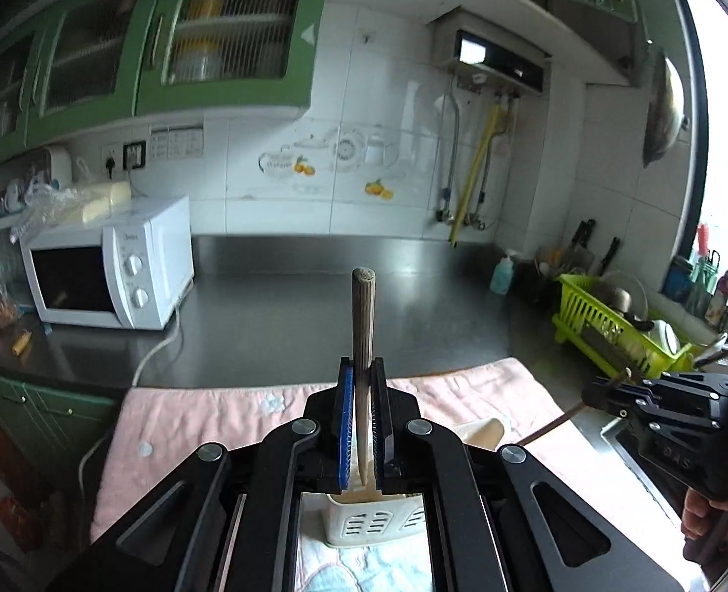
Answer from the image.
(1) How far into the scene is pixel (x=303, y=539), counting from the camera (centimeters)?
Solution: About 26.2 cm
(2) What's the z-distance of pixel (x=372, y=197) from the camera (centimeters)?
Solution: About 93.3 cm
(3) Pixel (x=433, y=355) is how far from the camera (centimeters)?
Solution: About 64.3 cm
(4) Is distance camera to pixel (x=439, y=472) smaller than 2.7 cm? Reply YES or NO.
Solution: NO
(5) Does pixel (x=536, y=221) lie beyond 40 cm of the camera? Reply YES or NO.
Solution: YES
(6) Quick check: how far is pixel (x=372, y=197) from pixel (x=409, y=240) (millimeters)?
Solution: About 198 mm
